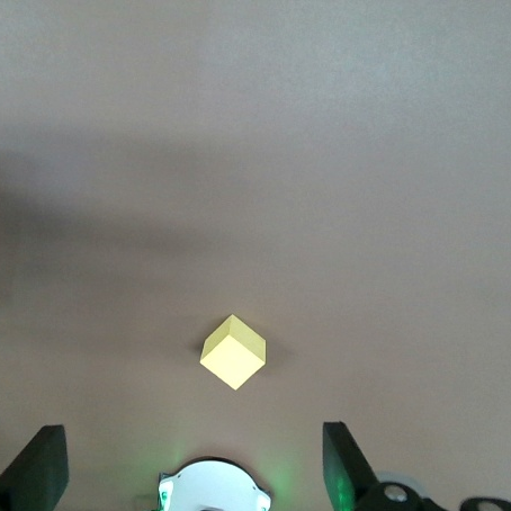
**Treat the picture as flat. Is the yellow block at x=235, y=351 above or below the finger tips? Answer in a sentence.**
The yellow block at x=235, y=351 appears above the finger tips in the picture.

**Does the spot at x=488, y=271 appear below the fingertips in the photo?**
No.

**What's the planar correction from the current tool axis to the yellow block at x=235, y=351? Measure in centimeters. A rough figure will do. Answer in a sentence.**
You'd move 3 centimetres right and 9 centimetres down.

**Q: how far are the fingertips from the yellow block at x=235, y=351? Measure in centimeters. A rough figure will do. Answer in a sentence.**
I'd put it at 40 centimetres.

